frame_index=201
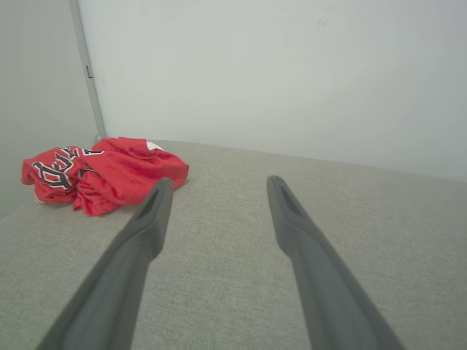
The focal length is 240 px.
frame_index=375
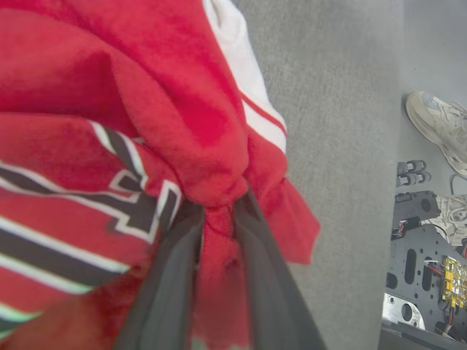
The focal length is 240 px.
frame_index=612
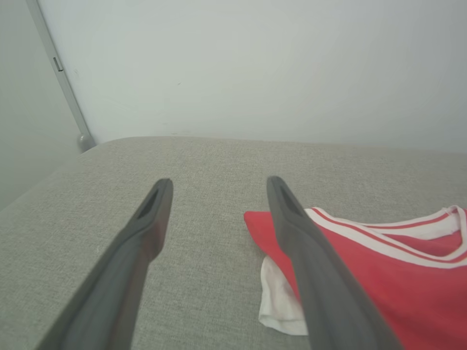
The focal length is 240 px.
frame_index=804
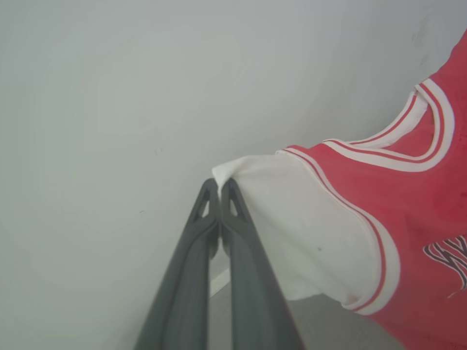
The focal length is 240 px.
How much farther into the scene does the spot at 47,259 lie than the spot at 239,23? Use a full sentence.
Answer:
The extra depth of the spot at 47,259 over the spot at 239,23 is 3.2 inches.
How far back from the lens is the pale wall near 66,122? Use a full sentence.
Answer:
Measured from the camera, the pale wall near 66,122 is 14.4 inches away.
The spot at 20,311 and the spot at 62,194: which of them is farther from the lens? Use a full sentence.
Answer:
Checking the spot at 20,311 against the spot at 62,194, the farther from the camera turns out to be the spot at 20,311.
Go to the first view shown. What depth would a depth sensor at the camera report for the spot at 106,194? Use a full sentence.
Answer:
The camera sees the spot at 106,194 at a depth of 11.3 inches.
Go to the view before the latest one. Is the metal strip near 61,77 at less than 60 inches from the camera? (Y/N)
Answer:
Y
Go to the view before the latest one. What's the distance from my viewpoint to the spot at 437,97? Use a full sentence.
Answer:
Seen from the camera, the spot at 437,97 lies at a depth of 18.5 inches.
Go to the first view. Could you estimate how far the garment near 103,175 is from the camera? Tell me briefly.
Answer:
The garment near 103,175 sits 11.3 inches from the camera.
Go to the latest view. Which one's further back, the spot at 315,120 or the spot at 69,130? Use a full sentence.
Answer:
Of the two, the spot at 315,120 and the spot at 69,130, the farther is the spot at 315,120.
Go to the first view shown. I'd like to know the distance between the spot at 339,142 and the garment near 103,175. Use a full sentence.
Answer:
From the spot at 339,142 to the garment near 103,175 it is 23.1 inches.
